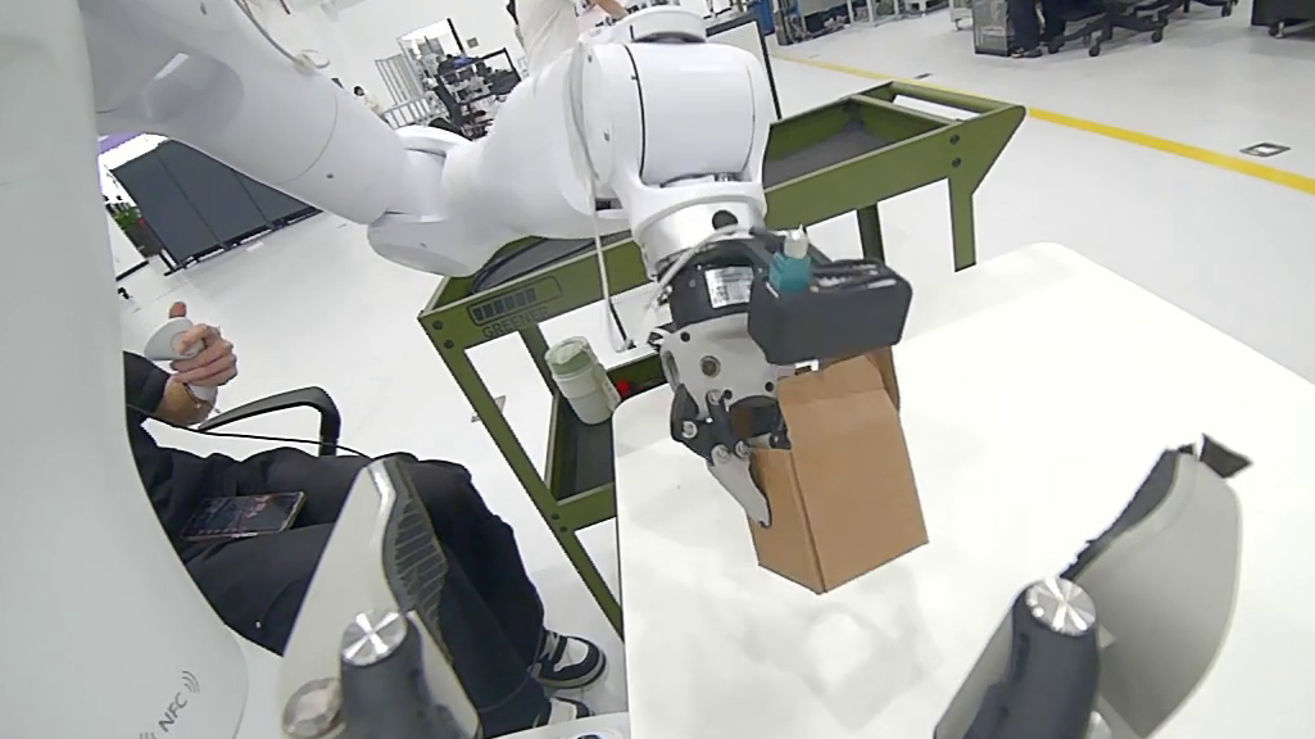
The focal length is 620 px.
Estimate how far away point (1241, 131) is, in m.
2.26
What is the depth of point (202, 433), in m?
0.94
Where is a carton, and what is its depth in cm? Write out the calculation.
Pixel: (842, 490)
Opposite edges: (760, 489), (909, 459)
Apparent size = √((909 − 760)² + (489 − 459)²) = 152 px
Actual size ≈ 8.5 cm
Depth = focal length × actual size ÷ apparent size = 620 × 8.5 ÷ 152 = 34.7 cm
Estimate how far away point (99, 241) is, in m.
0.23
